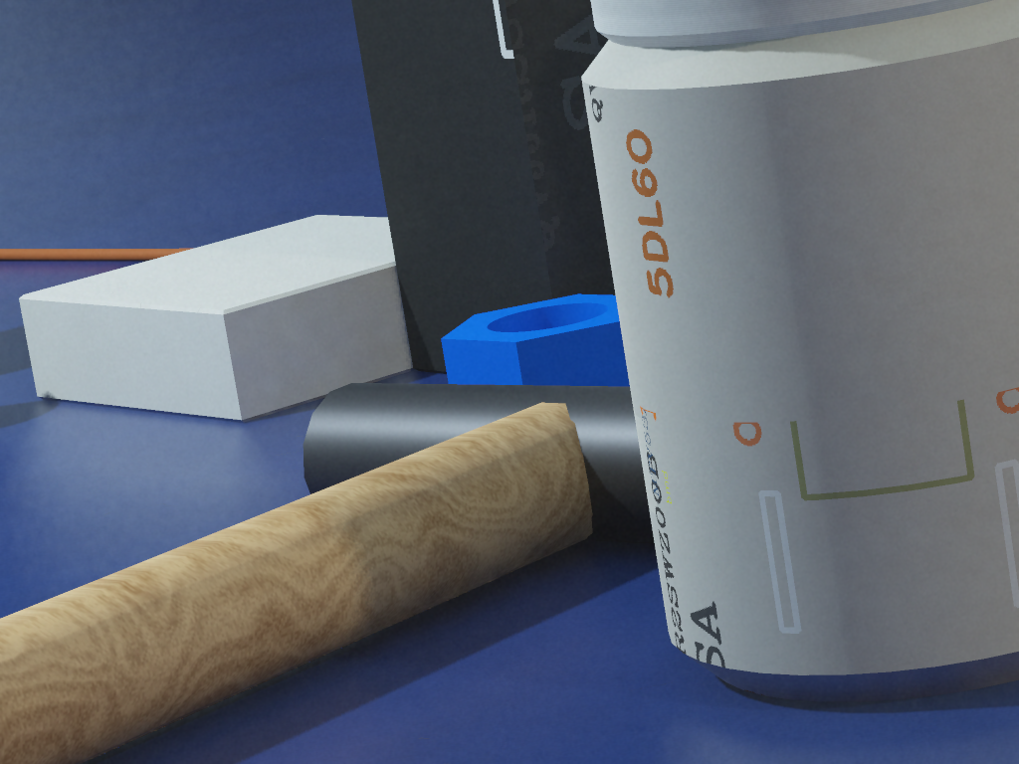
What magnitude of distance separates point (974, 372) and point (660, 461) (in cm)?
5.2

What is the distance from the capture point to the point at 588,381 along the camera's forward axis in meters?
0.76

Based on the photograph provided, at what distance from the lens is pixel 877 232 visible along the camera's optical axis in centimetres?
53.4

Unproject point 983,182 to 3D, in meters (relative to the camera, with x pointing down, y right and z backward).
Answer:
(-0.028, 0.065, -0.535)

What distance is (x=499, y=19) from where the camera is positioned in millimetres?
797

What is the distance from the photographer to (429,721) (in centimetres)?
58.1

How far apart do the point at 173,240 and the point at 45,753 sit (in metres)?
0.55

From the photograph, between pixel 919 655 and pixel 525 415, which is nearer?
pixel 919 655

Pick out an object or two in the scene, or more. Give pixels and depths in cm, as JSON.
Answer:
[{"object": "box", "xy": [227, 323], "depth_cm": 82.4}]

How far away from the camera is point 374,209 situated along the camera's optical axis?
3.619 feet

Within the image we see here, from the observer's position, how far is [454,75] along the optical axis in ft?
2.67

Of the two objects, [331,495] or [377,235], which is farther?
[377,235]

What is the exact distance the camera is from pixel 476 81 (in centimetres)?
80.8

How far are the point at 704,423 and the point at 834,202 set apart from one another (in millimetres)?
40

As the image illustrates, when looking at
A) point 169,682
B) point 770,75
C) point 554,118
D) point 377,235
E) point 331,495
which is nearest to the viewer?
point 770,75

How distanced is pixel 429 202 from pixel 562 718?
27.7cm

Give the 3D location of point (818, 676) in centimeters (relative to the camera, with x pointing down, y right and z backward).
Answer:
(4.2, 4.4, -55.1)

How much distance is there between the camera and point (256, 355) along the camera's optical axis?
82.9 cm
